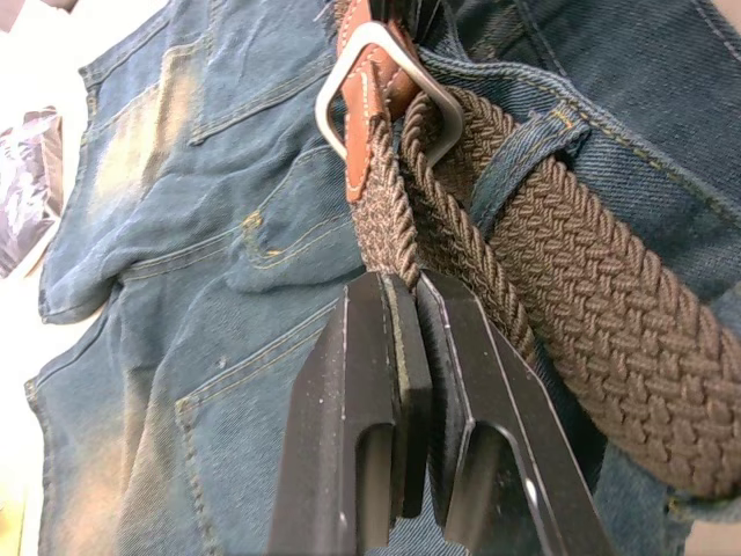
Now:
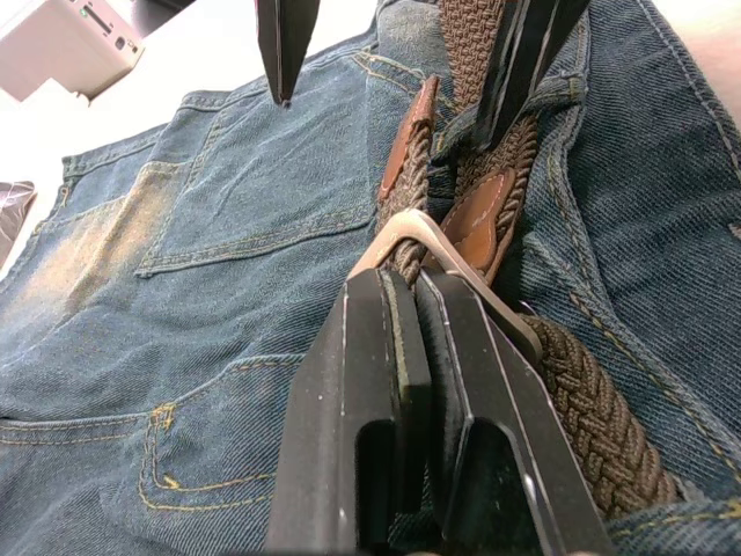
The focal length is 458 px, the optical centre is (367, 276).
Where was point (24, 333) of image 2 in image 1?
[115, 215]
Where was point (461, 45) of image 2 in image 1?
out of view
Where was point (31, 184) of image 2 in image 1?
[53, 108]
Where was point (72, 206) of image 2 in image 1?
[104, 112]
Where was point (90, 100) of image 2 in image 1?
[69, 11]
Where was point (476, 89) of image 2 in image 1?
out of view
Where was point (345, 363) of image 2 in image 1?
on the gripper
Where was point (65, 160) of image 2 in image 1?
[81, 71]
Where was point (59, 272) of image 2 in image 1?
[120, 166]
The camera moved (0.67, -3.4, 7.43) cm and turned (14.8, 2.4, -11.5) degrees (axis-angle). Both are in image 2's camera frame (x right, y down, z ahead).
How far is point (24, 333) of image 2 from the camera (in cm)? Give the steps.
Match in image 1: (115, 215)
Lens distortion: small
With the camera's turn undone = (115, 215) rotated by (-14.8, -2.4, 11.5) degrees = (99, 282)
Disparity in x = 99 − 24 = 75 px
Pixels from centre = 99 − 367 = -268 px
Depth = (focal length × move right − pixels from centre × move ahead) / disparity = (458 × 0.67 − (-268) × 7.43) / 75 = (306.86 − (-1991.24)) / 75 = 2298.1 / 75 = 30.6 cm
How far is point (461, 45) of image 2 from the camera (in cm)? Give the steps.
Match in image 1: out of view, so can't triangulate
Estimated depth ≈ 14.8 cm
